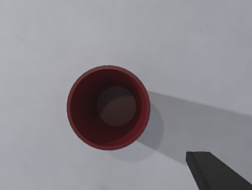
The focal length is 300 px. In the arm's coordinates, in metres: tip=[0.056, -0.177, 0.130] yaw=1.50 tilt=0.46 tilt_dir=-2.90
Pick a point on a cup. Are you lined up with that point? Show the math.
Cup: at (108, 107)
Where the gripper would land: (116, 122)
Offset right in the picture ≈ -0.009 m
Offset up in the picture ≈ 0.015 m
Picture right, in the arm's axes = (cos(yaw), sin(yaw)) = (cos(1.50), sin(1.50)) = (0.071, 0.997)
Picture up, in the arm's axes = (-sin(yaw), cos(yaw)) = (-0.997, 0.071)
Move = offset right × picture right + offset up × picture up = -0.009 × (0.071, 0.997) + 0.015 × (-0.997, 0.071) = (-0.016, -0.008) m
New position = tip + move = (0.056, -0.177) + (-0.016, -0.008) = (0.040, -0.185) m
Distance to move = √((-0.016)² + (-0.008)²) = 0.018 m
Lined up (within 0.02 m)? 0.018 < 0.02, so yes
